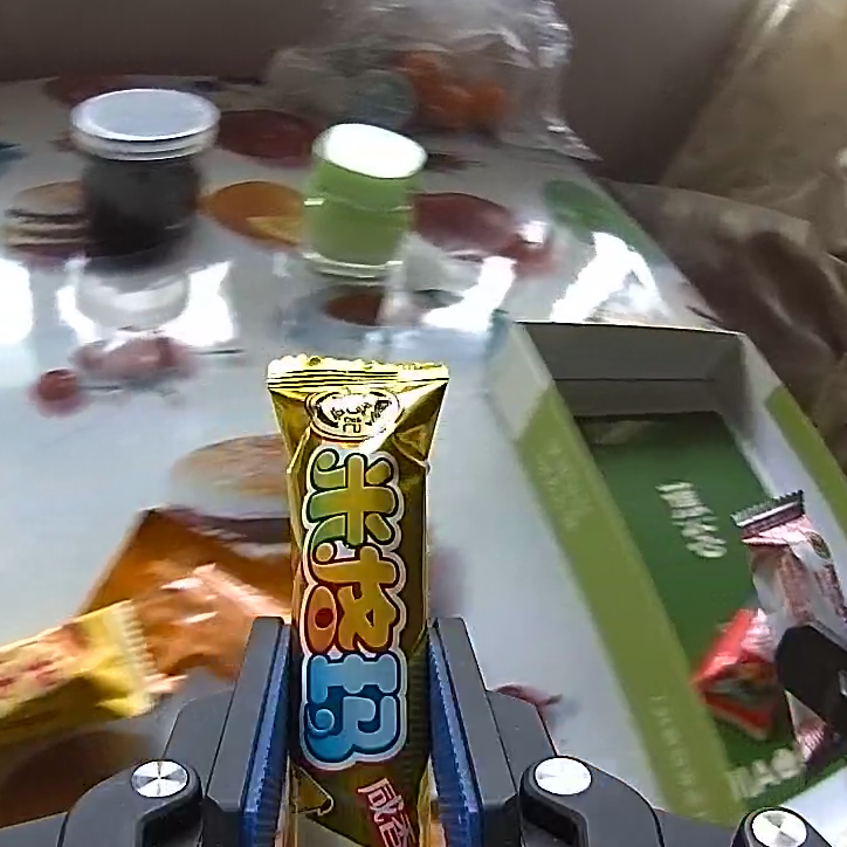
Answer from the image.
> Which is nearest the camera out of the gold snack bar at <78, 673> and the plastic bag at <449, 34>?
The gold snack bar.
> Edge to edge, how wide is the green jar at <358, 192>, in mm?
53 mm.
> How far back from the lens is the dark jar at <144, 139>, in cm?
30.1 cm.
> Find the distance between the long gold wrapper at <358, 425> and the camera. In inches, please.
5.0 in.
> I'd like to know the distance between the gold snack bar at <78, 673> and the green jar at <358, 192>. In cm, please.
24.0 cm.
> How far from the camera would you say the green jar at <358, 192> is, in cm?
31.7 cm.
